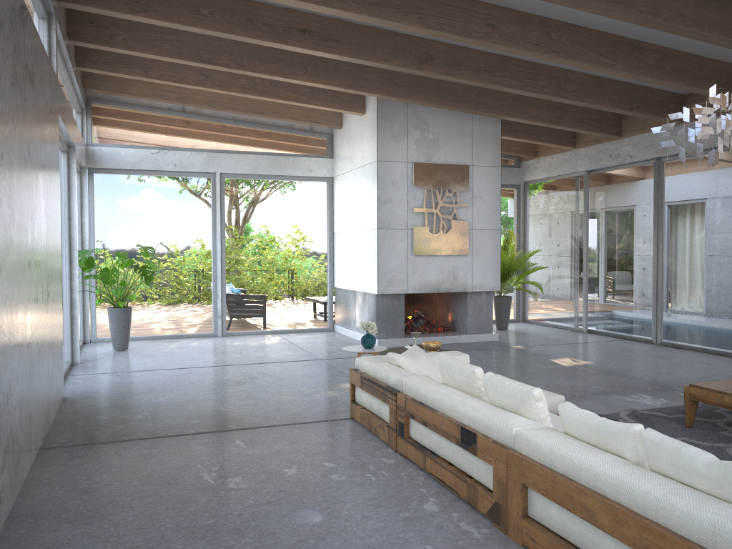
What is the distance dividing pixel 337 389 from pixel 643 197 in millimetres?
5998

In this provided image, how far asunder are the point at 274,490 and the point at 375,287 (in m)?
5.68

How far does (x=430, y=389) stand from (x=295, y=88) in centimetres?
632

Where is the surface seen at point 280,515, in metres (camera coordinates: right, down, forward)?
(-0.45, 1.25, 3.31)

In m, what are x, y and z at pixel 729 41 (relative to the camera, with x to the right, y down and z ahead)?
(3.32, -2.13, 5.80)

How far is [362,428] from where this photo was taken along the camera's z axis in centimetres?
493

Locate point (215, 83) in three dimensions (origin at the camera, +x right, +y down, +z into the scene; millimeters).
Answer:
(-2064, -2622, 8694)

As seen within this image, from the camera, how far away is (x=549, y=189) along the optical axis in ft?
38.1

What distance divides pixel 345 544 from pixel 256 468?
3.96ft

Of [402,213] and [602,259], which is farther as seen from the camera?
[602,259]

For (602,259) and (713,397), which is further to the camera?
(602,259)

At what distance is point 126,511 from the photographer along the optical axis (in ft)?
11.0

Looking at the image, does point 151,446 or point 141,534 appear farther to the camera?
point 151,446

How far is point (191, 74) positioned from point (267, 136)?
87.1 inches

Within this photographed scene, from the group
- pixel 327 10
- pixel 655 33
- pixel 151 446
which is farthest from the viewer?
pixel 655 33

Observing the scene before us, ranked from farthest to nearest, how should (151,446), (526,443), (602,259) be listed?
(602,259)
(151,446)
(526,443)

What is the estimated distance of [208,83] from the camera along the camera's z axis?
866 cm

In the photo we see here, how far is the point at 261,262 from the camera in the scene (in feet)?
35.0

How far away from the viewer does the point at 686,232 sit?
349 inches

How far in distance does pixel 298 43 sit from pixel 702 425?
208 inches

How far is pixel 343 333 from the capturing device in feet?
34.8

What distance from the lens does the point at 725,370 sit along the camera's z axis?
7.28 metres

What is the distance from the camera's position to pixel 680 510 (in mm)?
2121
